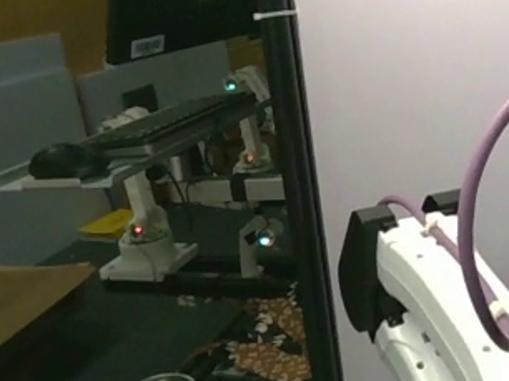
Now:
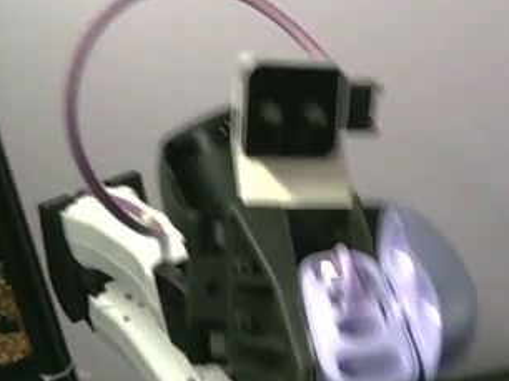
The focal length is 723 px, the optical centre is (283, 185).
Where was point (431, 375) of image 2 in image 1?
moved
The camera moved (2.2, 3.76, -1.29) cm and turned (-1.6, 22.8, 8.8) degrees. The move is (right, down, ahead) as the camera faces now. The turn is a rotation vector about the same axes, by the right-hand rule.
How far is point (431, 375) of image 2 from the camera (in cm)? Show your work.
Match in image 1: it moved, so can't triangulate
Estimated depth ~ 19.4 cm
